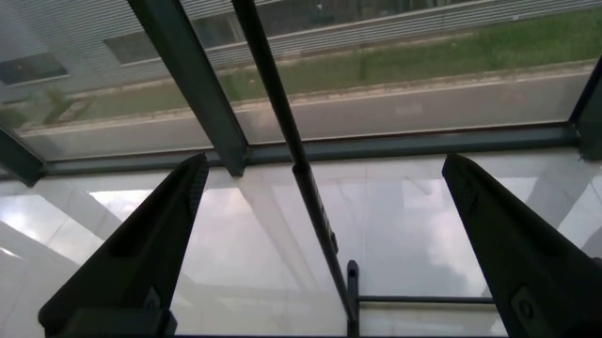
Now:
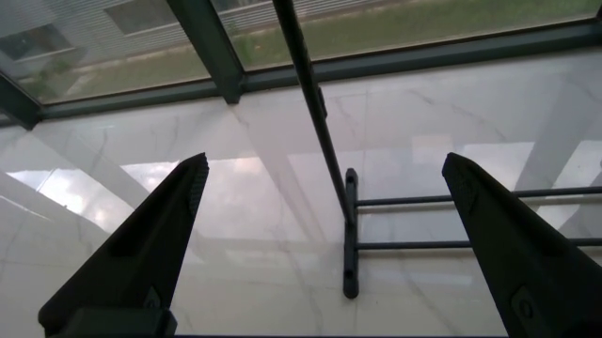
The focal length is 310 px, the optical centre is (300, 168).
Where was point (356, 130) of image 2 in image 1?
[355, 216]
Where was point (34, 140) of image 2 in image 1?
[35, 196]
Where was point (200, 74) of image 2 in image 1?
[203, 143]
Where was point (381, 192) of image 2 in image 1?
[379, 286]
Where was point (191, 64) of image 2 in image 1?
[196, 135]
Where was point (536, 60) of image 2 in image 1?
[518, 156]
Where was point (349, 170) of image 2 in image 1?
[350, 262]
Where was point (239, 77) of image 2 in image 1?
[243, 150]
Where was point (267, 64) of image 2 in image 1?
[270, 139]
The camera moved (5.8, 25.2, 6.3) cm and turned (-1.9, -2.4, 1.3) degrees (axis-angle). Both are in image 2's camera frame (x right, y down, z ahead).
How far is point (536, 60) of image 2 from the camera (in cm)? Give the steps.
Match in image 1: (518, 156)
Lens distortion: small
Corrected for the turn = (518, 156) rotated by (1.9, 2.4, -1.3) degrees = (538, 140)
Shift in y = 140 - 60 = 80 px
Pixels from centre = 140 - 168 = -28 px
Depth = (focal length · move down - pixels from centre · move ahead) / shift = (310 · 25.2 - (-28) · 6.3) / 80 = (7812 - (-176.4)) / 80 = 7988.4 / 80 = 99.9 cm
